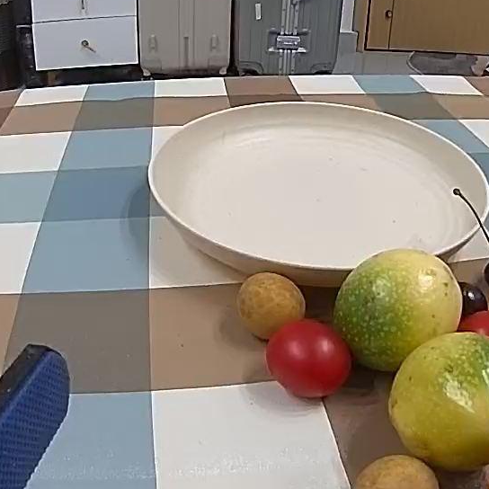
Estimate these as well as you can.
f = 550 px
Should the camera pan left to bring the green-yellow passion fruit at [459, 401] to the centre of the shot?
no
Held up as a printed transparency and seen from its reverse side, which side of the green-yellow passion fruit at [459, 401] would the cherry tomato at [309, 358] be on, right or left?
right
